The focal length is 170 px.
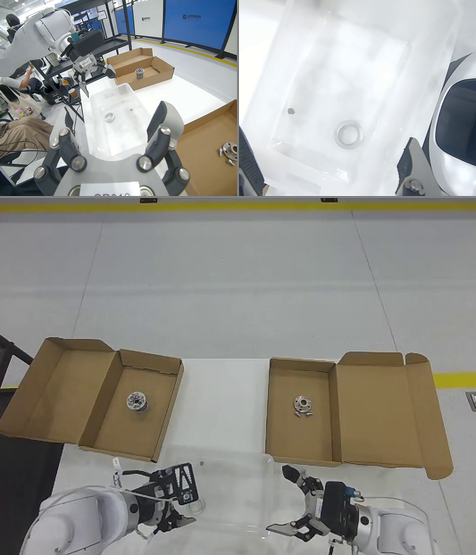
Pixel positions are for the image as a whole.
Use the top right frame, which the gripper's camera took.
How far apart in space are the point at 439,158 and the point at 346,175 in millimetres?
421

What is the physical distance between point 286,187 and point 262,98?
0.133 metres

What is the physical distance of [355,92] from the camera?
308 mm

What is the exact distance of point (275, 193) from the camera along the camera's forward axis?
26.4 cm

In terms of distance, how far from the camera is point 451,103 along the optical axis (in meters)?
0.586

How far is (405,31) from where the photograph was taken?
0.316 m

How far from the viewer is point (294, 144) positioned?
11.16 inches

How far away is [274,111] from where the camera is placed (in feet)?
0.918

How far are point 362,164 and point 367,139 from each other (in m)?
0.045

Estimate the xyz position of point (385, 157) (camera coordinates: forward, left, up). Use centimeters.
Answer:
(28.8, -4.7, -9.8)

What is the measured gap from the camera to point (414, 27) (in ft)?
0.991

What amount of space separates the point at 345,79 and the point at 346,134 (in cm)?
9.5

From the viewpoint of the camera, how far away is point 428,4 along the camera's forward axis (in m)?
0.244

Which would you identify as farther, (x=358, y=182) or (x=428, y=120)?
(x=428, y=120)

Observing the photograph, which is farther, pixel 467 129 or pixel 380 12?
pixel 467 129

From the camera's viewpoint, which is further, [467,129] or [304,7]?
[467,129]

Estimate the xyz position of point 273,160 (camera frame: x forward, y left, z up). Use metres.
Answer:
(0.266, 0.147, -0.110)
